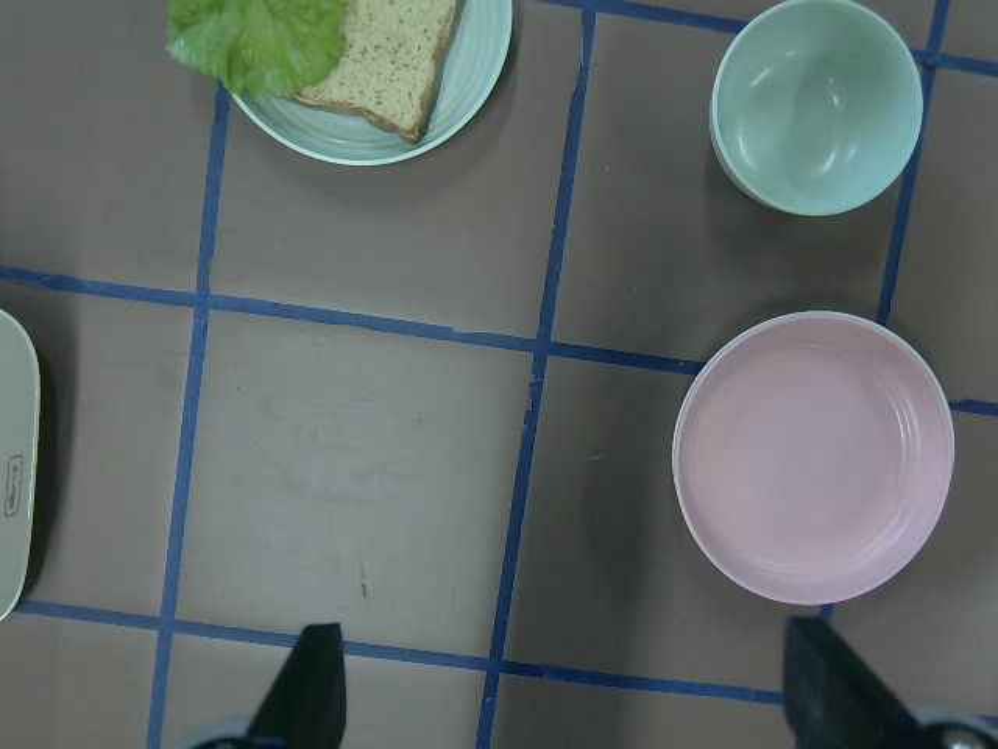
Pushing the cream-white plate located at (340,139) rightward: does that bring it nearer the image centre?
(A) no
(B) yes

(B) yes

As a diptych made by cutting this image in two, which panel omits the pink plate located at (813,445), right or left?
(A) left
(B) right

(A) left

